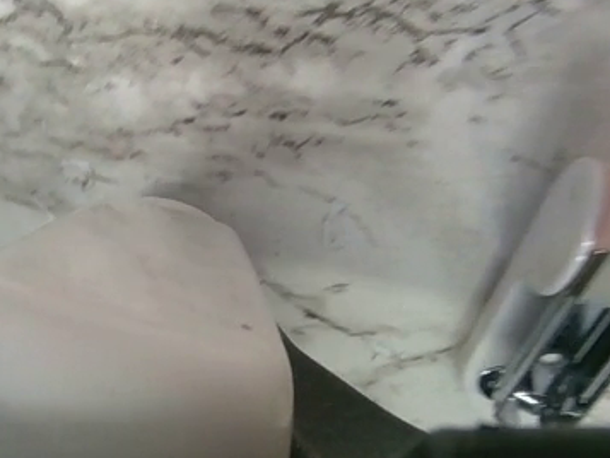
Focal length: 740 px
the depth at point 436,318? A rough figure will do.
Its depth is about 17 cm.
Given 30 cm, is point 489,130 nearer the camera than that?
Yes.
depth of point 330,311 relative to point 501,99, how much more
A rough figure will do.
It's 3 cm deeper.
